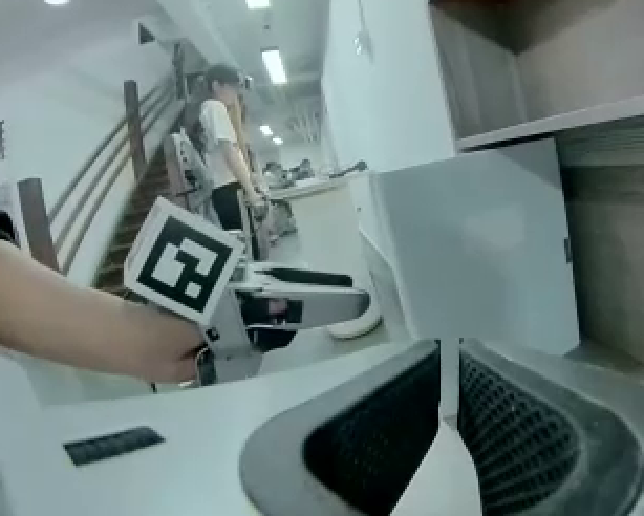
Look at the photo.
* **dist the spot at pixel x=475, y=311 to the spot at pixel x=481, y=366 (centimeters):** 29.9
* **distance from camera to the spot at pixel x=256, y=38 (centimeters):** 337.4
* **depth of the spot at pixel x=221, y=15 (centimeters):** 280.6
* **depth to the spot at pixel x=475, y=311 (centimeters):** 35.3
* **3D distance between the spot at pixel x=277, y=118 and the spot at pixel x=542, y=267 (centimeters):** 402.0
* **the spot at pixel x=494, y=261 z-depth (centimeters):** 33.9
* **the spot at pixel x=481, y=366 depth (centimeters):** 8.7
